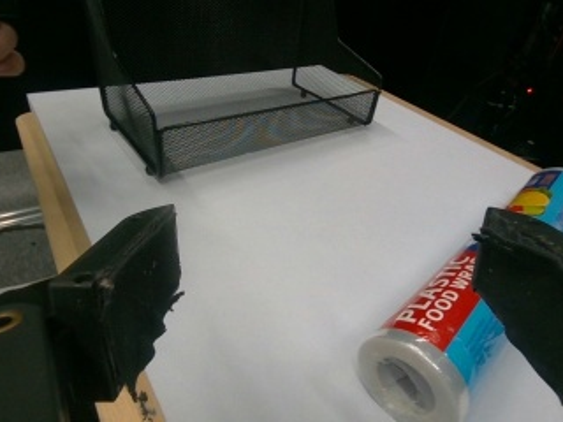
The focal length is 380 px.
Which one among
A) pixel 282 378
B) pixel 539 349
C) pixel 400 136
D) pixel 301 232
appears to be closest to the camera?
pixel 539 349

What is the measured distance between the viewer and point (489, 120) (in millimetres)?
1830

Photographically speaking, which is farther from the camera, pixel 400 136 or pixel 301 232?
pixel 400 136

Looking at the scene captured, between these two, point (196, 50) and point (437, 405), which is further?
point (196, 50)

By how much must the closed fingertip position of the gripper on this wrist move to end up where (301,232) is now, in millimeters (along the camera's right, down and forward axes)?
(7, 13, 231)

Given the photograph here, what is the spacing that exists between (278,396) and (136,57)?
426 millimetres

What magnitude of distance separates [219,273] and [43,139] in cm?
29.1

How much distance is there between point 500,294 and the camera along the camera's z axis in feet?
0.272

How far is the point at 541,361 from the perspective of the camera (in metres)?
0.073

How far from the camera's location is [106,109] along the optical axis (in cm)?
46.1

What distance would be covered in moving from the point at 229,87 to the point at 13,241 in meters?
0.994

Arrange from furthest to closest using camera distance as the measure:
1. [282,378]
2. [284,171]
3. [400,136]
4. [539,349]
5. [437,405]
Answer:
[400,136] > [284,171] > [282,378] > [437,405] > [539,349]

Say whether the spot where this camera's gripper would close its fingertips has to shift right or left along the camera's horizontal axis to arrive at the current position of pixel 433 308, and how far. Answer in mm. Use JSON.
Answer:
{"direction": "right", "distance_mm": 74}

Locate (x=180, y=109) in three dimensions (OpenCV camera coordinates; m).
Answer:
(-0.137, -0.137, 0.522)

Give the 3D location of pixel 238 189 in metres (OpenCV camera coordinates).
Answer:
(-0.043, -0.022, 0.388)

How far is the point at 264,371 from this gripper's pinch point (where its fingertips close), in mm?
155

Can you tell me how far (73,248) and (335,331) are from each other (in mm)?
213

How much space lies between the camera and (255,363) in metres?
0.239

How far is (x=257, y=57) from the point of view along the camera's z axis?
558mm

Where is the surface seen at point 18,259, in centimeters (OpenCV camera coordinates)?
(-77.0, 14.2, 112.5)

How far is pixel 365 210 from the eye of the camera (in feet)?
1.251

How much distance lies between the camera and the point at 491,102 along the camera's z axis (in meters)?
1.760

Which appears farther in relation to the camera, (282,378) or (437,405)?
(282,378)

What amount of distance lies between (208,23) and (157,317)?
0.492 meters

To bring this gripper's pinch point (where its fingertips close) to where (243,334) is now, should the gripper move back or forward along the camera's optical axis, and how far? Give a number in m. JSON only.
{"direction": "forward", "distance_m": 0.142}

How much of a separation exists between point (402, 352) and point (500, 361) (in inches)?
4.46

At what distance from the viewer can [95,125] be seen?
46.3 cm
